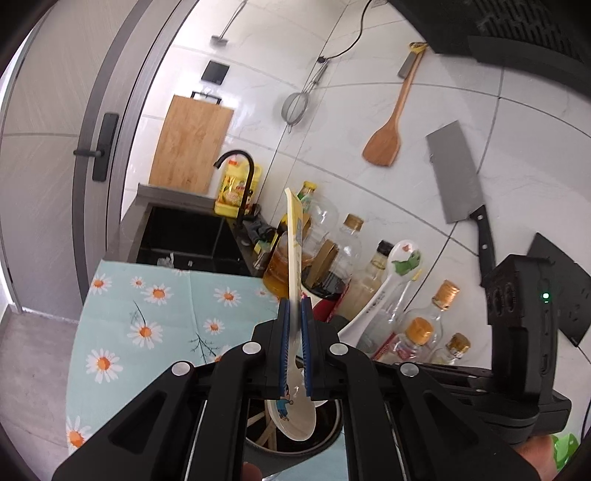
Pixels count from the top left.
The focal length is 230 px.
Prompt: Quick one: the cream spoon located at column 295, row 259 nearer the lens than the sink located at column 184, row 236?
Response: Yes.

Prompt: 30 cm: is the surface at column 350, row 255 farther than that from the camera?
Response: Yes.

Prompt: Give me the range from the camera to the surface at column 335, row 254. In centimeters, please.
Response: About 43.4 cm.

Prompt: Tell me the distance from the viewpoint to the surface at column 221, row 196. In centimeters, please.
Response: About 87.3 cm.

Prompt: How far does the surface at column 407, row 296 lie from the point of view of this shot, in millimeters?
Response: About 381 mm.

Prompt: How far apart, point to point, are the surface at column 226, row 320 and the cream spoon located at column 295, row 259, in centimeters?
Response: About 33.6 cm.

